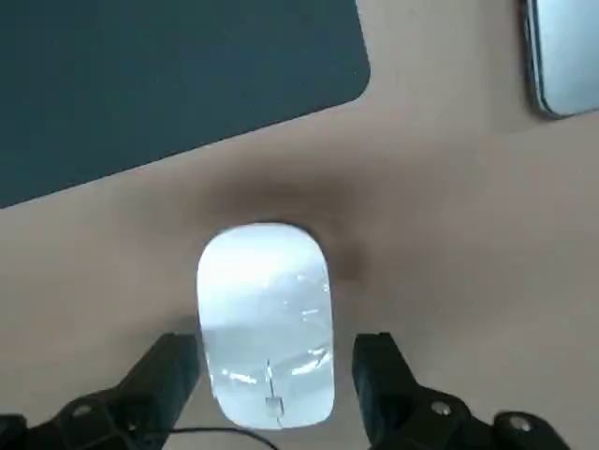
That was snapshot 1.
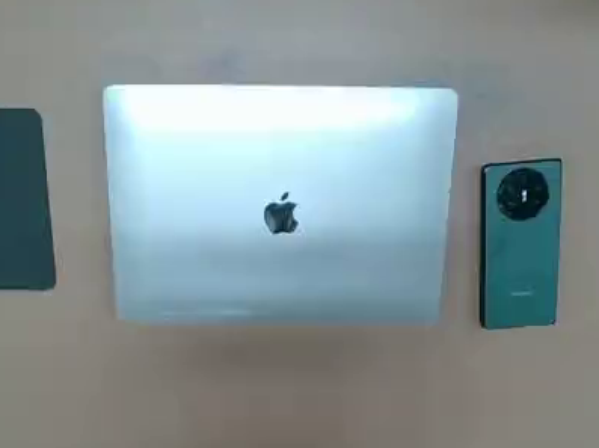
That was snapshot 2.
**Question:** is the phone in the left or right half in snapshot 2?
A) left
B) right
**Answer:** B

